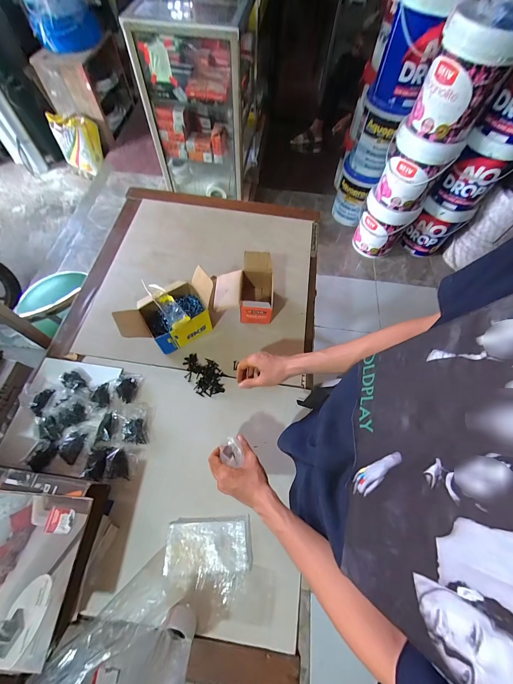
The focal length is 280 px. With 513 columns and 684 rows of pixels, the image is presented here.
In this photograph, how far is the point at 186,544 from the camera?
52.6cm

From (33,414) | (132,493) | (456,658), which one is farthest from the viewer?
(33,414)

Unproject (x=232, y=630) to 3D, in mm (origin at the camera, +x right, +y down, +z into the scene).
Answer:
(-43, 510, 491)

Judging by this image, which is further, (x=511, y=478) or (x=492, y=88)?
(x=492, y=88)

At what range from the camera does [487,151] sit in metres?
1.319

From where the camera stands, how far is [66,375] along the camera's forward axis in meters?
0.659

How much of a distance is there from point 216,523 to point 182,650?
17.2 cm

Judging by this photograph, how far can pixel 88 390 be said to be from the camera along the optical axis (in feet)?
2.133

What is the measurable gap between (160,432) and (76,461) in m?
0.176

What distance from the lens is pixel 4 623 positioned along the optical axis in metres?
0.402

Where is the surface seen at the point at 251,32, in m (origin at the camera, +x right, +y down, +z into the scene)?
(-0.029, -1.703, 1.528)

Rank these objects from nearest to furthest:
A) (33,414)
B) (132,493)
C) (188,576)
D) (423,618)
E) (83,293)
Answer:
(423,618)
(188,576)
(132,493)
(33,414)
(83,293)

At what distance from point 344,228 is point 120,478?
208.3cm

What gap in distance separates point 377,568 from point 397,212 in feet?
5.882

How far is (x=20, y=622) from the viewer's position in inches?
15.76

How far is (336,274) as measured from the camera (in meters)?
1.877

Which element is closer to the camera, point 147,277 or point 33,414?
point 33,414

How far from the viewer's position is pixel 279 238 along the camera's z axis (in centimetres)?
92.8

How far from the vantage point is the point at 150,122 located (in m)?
1.204

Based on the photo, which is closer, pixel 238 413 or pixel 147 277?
pixel 238 413

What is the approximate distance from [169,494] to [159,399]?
205mm

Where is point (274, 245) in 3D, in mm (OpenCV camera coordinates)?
(60, -315, 910)

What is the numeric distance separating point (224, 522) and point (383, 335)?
46.9 centimetres
